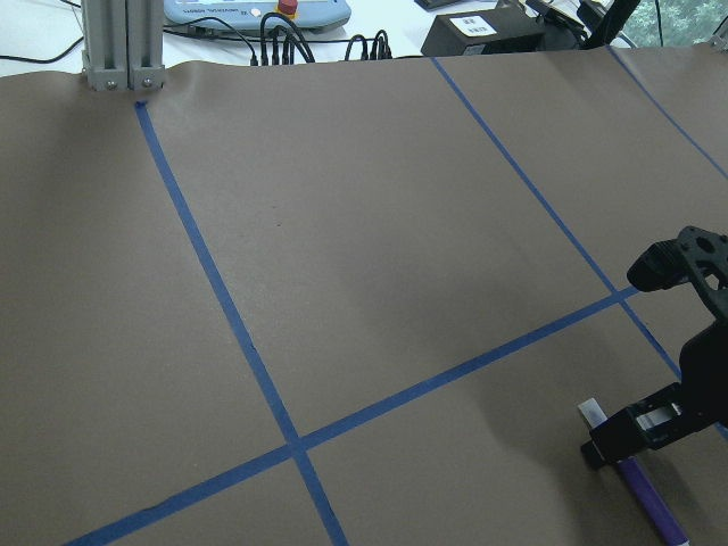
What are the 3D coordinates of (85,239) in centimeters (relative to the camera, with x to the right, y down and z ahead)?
(-21.6, -2.8, 41.0)

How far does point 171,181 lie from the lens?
1.533 ft

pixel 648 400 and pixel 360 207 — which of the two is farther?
pixel 360 207

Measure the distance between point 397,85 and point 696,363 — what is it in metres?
0.46

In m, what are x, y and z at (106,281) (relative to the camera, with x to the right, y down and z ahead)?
(-0.194, 0.005, 0.397)

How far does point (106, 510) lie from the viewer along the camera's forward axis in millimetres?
318

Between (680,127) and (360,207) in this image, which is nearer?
(360,207)

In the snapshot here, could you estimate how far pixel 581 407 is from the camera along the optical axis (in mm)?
472

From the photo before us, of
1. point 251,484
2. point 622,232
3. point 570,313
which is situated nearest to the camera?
point 251,484

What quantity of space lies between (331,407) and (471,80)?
1.701 ft

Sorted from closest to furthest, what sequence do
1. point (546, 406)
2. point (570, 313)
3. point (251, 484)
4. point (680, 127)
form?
point (251, 484) → point (546, 406) → point (570, 313) → point (680, 127)

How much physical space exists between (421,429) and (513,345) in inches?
5.27

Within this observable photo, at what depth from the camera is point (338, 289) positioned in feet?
1.51

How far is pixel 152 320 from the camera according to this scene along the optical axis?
392 millimetres

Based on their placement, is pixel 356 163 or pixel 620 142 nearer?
pixel 356 163

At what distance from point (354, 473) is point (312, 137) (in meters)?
0.34

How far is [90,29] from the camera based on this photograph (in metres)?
0.44

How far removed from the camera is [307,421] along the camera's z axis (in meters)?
0.39

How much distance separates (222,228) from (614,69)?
0.76 meters

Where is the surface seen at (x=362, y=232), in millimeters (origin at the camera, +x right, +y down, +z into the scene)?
(-2, -41, 507)

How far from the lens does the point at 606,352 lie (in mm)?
525

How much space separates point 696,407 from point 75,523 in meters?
0.41

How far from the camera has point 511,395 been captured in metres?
0.46
